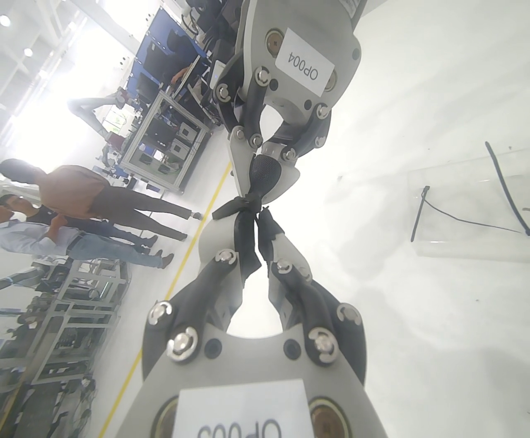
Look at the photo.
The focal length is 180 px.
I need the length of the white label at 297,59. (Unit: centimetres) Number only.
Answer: 3.5
